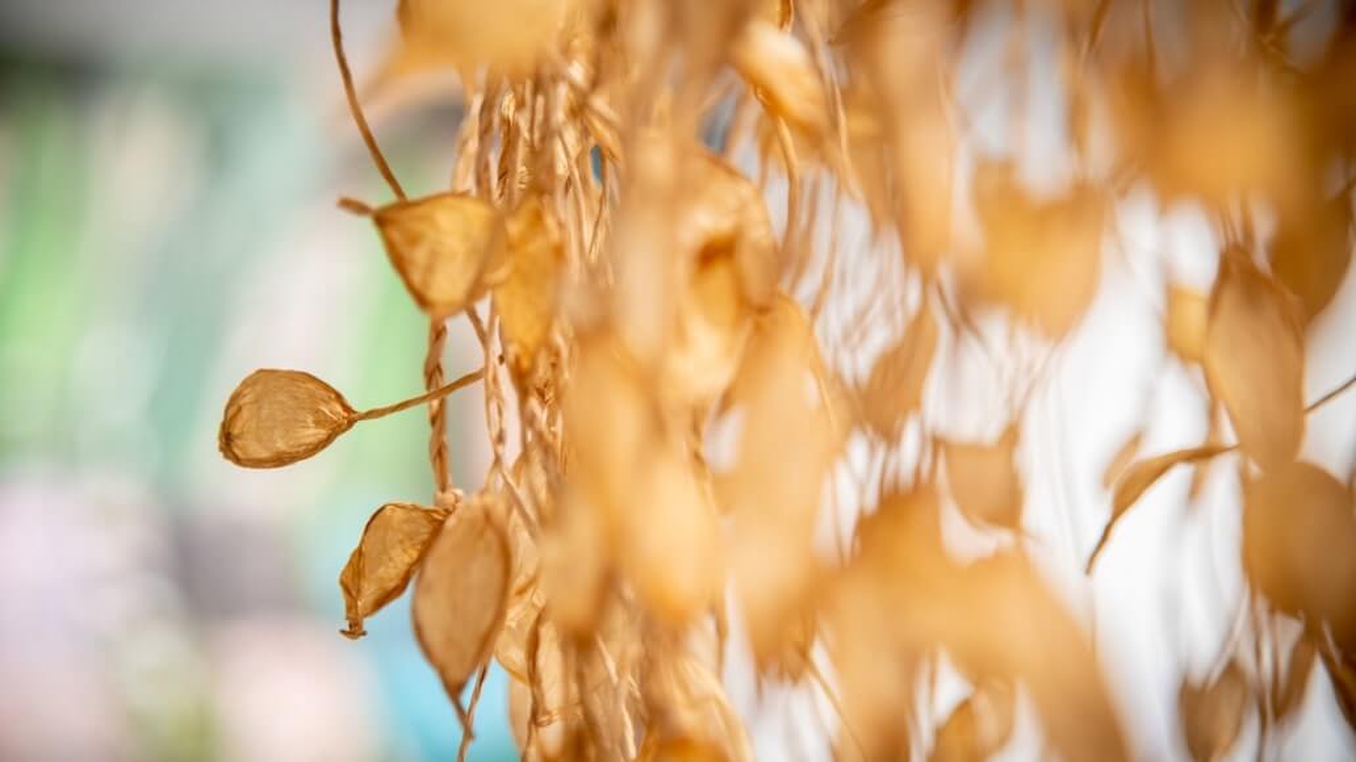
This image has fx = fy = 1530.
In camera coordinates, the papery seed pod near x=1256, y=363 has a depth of 25.1 centimetres.
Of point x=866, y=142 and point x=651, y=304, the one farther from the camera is point x=866, y=142.
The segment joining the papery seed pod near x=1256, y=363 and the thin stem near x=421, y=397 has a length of 14.5 centimetres.
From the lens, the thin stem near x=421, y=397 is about 28.0 centimetres away.
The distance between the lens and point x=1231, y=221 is 26.5 centimetres.
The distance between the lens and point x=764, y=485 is 28.0 centimetres.
